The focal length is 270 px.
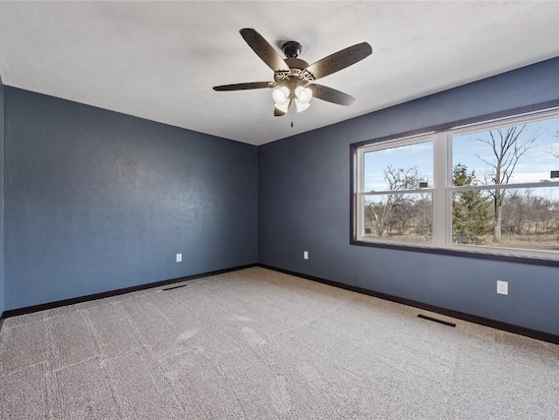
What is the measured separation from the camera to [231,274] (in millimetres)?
4560

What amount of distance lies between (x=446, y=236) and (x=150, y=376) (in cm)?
304

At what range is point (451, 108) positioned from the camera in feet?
9.15

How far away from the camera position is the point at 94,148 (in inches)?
135

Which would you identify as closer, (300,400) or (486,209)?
(300,400)

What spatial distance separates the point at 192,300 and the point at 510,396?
3.03 metres

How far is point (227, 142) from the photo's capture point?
4783mm

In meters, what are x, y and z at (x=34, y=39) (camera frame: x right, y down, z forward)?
(-1.86, -1.29, 2.09)

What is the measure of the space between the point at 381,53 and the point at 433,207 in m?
1.77

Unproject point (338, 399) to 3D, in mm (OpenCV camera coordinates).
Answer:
(357, 1142, 1587)

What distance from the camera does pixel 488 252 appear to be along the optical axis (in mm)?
2566

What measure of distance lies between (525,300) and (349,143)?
257 cm

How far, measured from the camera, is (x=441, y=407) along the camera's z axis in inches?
59.2

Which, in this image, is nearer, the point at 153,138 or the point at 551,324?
the point at 551,324

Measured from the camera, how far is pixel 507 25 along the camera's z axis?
181 centimetres

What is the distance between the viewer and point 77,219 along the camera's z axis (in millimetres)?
3294

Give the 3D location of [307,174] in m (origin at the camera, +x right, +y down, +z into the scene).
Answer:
(0.46, -0.58, 4.32)

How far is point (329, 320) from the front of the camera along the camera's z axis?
2.72 metres

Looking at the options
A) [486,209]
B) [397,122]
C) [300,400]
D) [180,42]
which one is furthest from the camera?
[397,122]

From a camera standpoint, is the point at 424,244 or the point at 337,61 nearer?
the point at 337,61

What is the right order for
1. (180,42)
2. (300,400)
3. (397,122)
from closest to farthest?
(300,400)
(180,42)
(397,122)

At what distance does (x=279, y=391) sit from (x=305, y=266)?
2.72 m

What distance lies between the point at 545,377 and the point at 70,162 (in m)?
4.86
